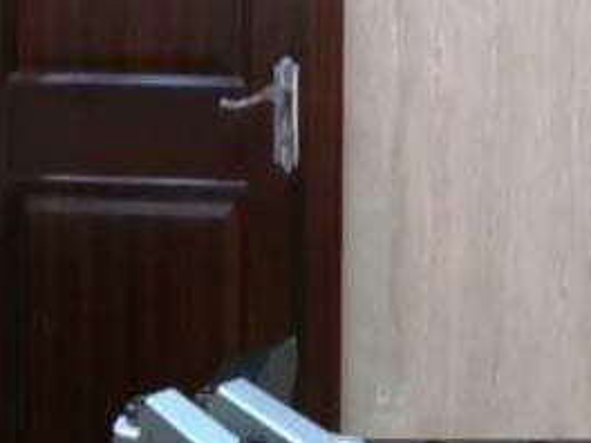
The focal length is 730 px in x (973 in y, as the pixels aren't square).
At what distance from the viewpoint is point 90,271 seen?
140.4 centimetres

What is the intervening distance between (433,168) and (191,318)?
49.6 cm

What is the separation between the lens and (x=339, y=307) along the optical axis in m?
1.198

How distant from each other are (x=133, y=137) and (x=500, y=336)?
2.276 ft

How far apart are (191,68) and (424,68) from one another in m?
0.426

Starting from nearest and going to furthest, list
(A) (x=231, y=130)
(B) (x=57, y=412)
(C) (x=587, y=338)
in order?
(C) (x=587, y=338), (A) (x=231, y=130), (B) (x=57, y=412)

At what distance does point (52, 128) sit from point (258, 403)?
1310 millimetres

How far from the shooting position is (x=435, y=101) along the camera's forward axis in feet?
3.726

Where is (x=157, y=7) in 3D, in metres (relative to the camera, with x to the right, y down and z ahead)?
(-0.236, -0.285, 1.320)

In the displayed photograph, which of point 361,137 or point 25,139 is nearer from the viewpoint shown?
point 361,137

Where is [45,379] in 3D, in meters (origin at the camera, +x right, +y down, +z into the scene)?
(-0.438, 0.208, 1.447)

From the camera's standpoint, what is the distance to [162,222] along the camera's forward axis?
1.364 m

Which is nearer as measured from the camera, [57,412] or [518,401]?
[518,401]

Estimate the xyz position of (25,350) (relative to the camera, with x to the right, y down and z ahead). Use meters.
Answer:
(-0.474, 0.168, 1.447)

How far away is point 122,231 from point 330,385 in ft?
1.453

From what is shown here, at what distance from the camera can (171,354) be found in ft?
4.561

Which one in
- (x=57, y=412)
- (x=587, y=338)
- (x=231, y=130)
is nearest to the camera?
(x=587, y=338)

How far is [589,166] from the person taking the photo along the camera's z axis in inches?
42.97

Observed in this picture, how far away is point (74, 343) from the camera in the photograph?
1.427 metres

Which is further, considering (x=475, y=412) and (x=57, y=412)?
(x=57, y=412)

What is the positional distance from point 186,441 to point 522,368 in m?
1.084

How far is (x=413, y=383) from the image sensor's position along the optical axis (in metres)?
1.192

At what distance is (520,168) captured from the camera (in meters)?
1.117
